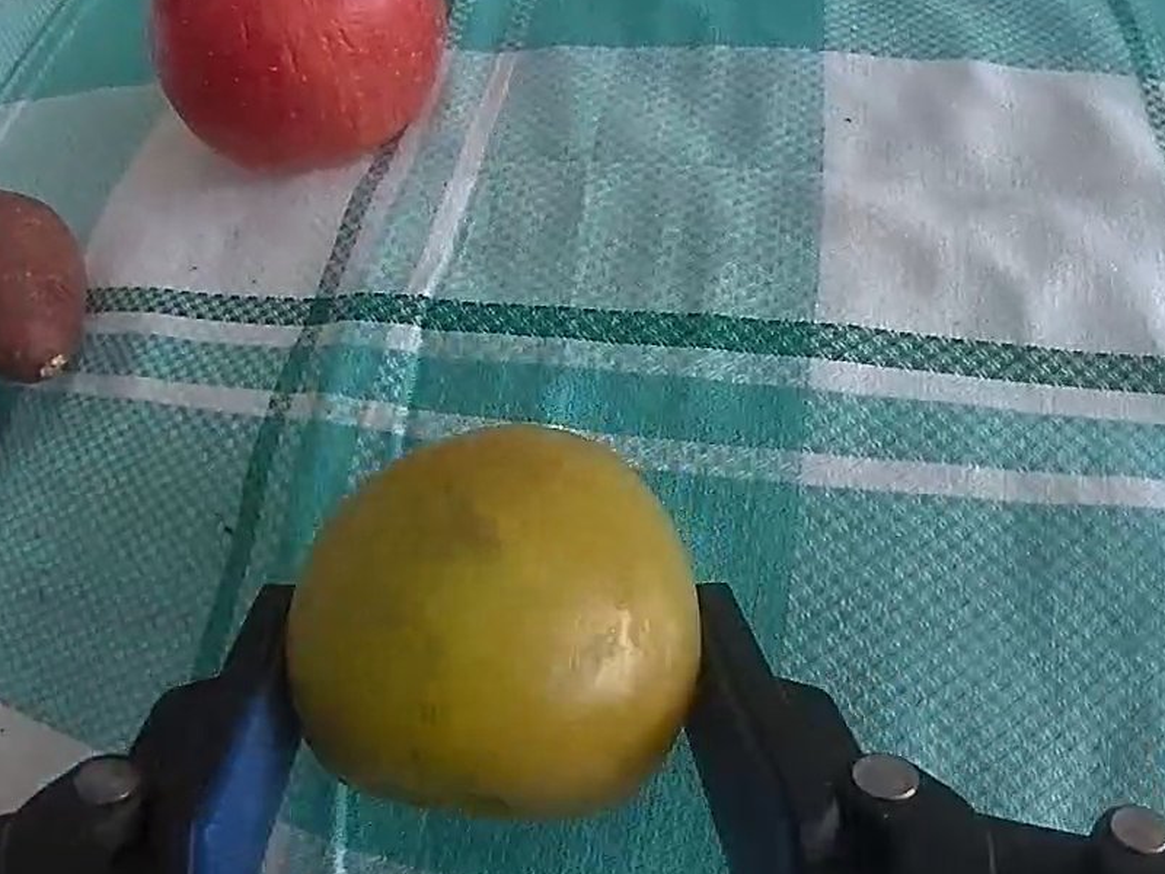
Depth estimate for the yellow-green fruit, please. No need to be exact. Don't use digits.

ninety-two millimetres

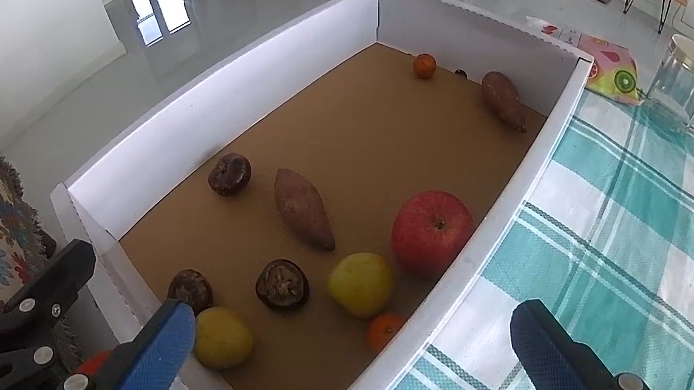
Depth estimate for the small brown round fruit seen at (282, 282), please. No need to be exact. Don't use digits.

two hundred eighty-two millimetres

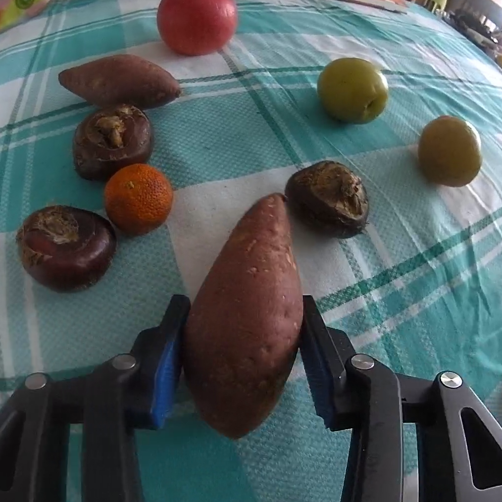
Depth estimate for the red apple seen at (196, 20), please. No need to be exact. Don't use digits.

one hundred ninety-two millimetres

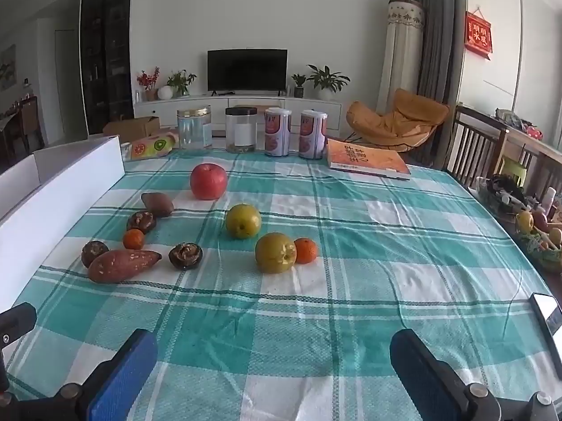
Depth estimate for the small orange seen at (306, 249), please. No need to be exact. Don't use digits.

three hundred forty-one millimetres

